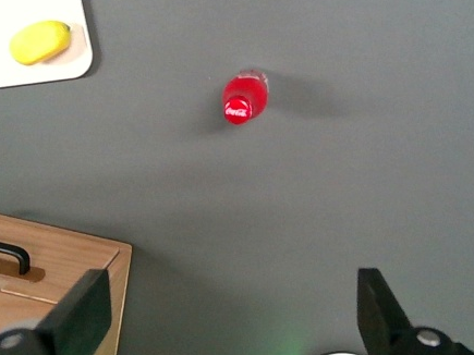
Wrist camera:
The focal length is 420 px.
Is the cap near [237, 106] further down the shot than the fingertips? no
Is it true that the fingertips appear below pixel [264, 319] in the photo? no
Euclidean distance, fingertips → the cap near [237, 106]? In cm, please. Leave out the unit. 29
